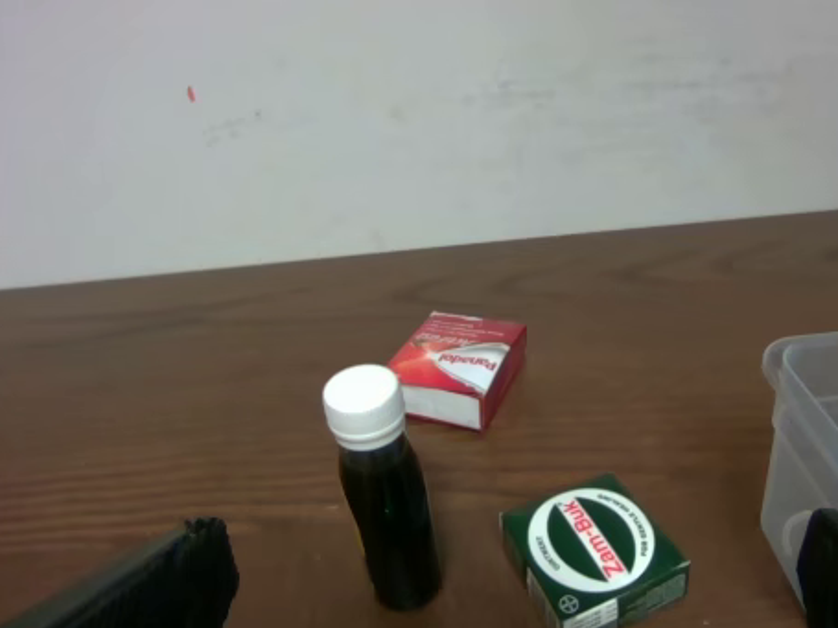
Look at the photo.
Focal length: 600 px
Someone sharing the camera's viewpoint is told to glance toward the dark green carton seen at [601, 568]. With 12 o'clock straight ahead, should they glance nearer 3 o'clock or 9 o'clock?
Answer: 3 o'clock
Would turning the camera to the left make the dark green carton seen at [601, 568] drift toward the edge of the frame?
Answer: Yes
